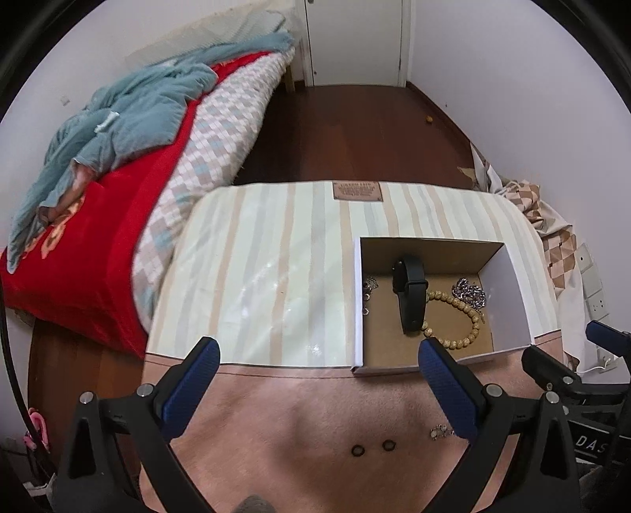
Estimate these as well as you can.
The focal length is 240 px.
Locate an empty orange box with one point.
I'd need a view that shows the empty orange box, and this one doesn't.

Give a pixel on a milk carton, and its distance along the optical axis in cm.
I can't tell, because I don't see any milk carton.

